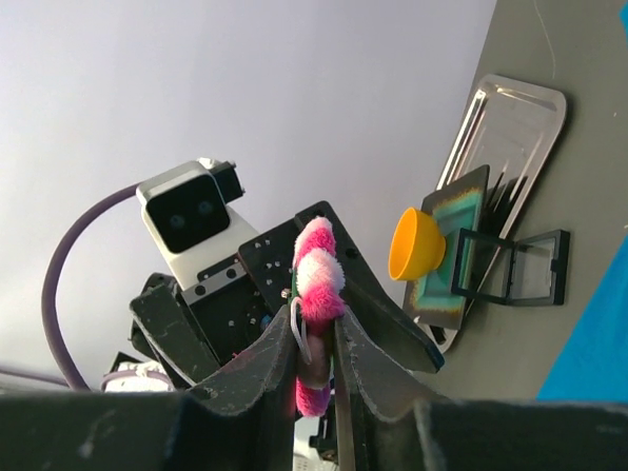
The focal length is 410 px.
- Considering only horizontal position, should the blue cloth at x=613, y=357 be moved right or left to be centred in the frame?
- left
- If the robot's other arm moved the orange round cup at x=418, y=242 into line with this gripper, toward which side of the image would it move it?
- left
- From where the camera sits, is the orange round cup at x=418, y=242 closer or farther than the blue cloth at x=613, y=357?
- farther
- On screen, is the orange round cup at x=418, y=242 positioned down or up compared with the blue cloth at x=613, y=357?
- up
